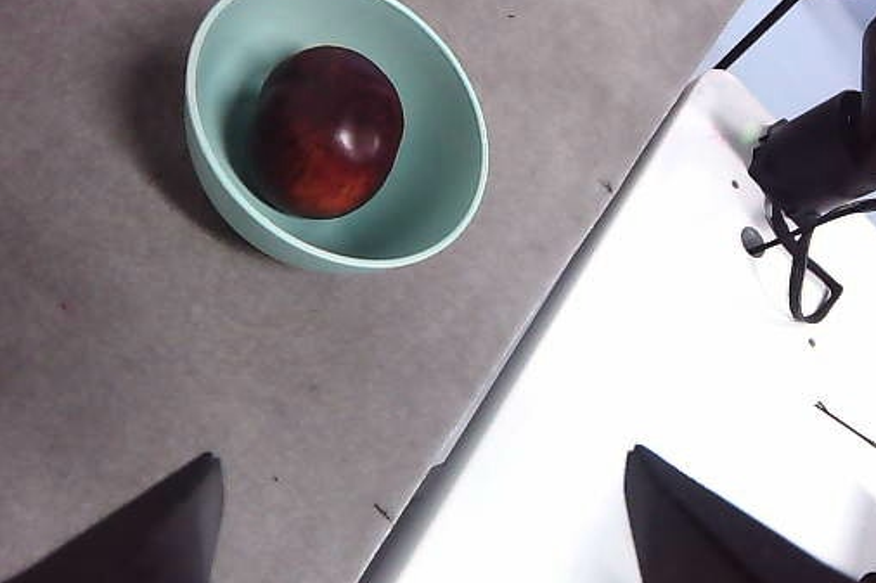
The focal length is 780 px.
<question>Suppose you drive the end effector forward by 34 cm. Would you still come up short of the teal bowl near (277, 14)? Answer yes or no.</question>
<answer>No.</answer>
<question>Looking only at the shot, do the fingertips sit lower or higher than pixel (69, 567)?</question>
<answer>Higher.</answer>
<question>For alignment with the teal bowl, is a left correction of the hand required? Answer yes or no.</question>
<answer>Yes.</answer>
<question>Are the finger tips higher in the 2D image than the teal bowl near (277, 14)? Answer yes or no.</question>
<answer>No.</answer>
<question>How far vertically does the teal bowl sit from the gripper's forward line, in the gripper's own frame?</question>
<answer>Up: 6.1 cm.</answer>
